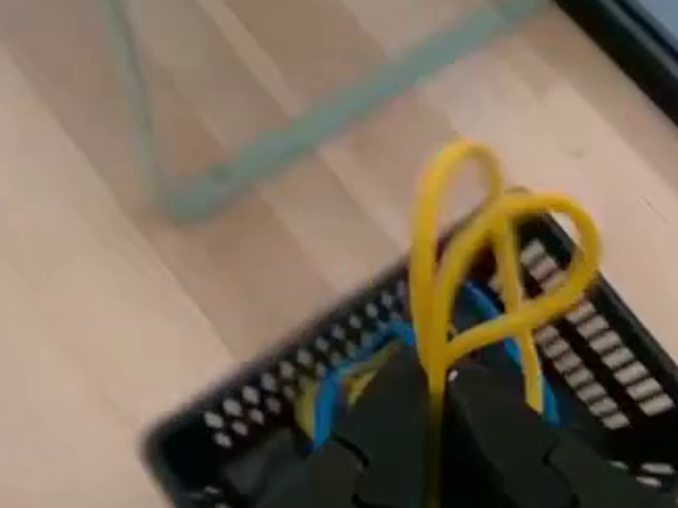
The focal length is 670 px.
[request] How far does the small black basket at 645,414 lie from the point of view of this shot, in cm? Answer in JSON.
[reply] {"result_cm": 24}
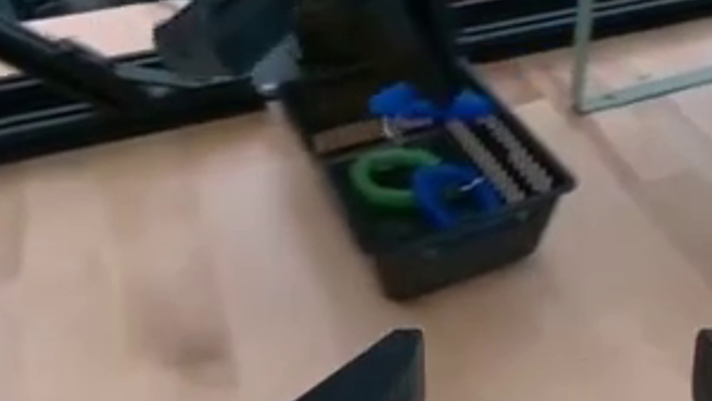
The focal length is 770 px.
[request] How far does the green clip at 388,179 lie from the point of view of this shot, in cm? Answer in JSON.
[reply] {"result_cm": 46}
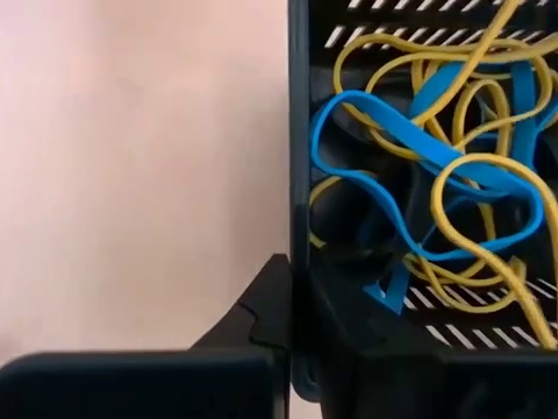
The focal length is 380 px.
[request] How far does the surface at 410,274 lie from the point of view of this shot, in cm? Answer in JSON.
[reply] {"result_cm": 14}
